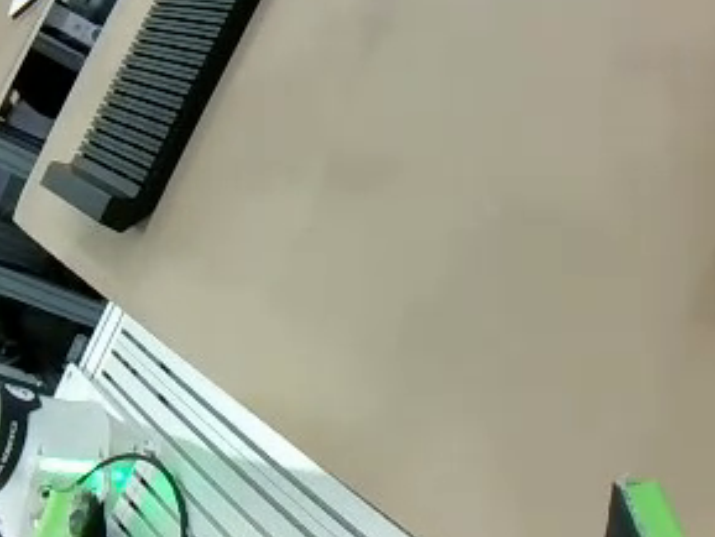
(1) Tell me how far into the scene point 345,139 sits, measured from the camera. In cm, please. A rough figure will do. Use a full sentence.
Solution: Looking through the camera, point 345,139 is about 69 centimeters away.
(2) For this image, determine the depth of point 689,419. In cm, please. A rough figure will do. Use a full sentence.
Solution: The z-distance from the camera to point 689,419 is 43 centimeters.
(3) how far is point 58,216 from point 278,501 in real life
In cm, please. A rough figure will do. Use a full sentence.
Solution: A straight line from point 278,501 to point 58,216 would be 42 centimeters long.
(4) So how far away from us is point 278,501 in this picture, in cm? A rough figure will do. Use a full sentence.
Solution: From where the picture was taken, point 278,501 is about 82 centimeters away.
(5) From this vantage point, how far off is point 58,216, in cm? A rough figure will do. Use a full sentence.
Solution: Point 58,216 lies at roughly 99 centimeters from the camera.
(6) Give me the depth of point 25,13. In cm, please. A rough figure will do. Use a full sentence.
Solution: From the lens, point 25,13 is about 184 centimeters away.
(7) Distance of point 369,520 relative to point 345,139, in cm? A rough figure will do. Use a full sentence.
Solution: The distance of point 345,139 from point 369,520 is about 32 centimeters.
